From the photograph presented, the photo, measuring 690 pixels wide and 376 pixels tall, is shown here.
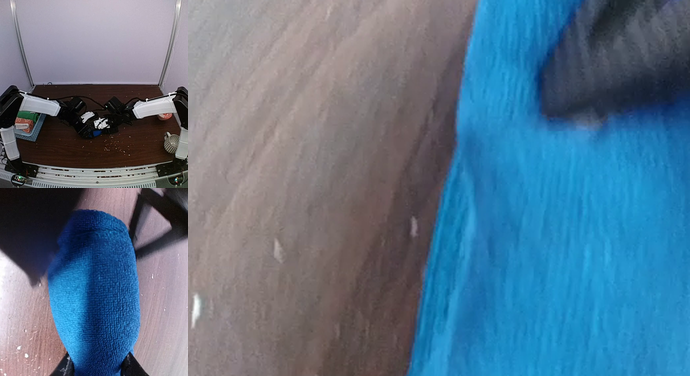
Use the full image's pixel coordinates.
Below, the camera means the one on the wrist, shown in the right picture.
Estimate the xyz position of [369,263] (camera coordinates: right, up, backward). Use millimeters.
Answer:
(-17, -18, -106)

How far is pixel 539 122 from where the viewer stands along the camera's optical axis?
6.8 cm

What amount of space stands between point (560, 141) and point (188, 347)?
101 mm

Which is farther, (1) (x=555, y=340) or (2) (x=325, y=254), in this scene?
(2) (x=325, y=254)

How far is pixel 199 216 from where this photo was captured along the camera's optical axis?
0.337ft

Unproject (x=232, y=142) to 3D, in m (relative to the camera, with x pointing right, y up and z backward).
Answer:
(-0.053, 0.012, -0.106)

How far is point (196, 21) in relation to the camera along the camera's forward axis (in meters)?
0.108

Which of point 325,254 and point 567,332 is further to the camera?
point 325,254

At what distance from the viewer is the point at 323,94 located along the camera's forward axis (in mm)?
110

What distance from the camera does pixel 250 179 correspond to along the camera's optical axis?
105 millimetres

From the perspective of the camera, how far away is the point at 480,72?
77mm

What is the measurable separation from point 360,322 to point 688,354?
2.90 inches

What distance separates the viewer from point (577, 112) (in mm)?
63

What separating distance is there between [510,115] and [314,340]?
0.234 ft

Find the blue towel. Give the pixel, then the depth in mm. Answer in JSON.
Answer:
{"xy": [587, 285], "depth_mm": 57}

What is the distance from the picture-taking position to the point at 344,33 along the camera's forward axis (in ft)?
0.368

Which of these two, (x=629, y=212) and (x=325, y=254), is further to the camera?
(x=325, y=254)

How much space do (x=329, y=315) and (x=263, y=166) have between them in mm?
40
